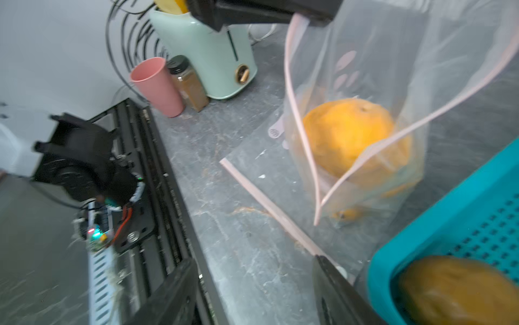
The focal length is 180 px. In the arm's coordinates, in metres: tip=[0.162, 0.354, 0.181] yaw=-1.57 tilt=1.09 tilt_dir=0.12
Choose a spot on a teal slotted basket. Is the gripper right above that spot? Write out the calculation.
Teal slotted basket: at (469, 226)
Going straight down, the gripper lands at: (282, 285)
Gap right in the image ≈ 0.228 m
Gap up in the image ≈ 0.056 m
Image right, in the arm's axes = (cos(yaw), sin(yaw)) = (cos(-1.57), sin(-1.57)) = (0.001, -1.000)
Image up, in the arm's axes = (-sin(yaw), cos(yaw)) = (1.000, 0.001)
Move = gap right * image right + gap up * image up = 0.228 * (0.001, -1.000) + 0.056 * (1.000, 0.001) = (0.056, -0.228) m
Target = tip + move = (0.162, 0.354) + (0.056, -0.228) = (0.218, 0.126) m
Distance to move = sqrt(0.056^2 + (-0.228)^2) = 0.235 m
Lined up (within 0.02 m)? 0.235 >= 0.02, so no
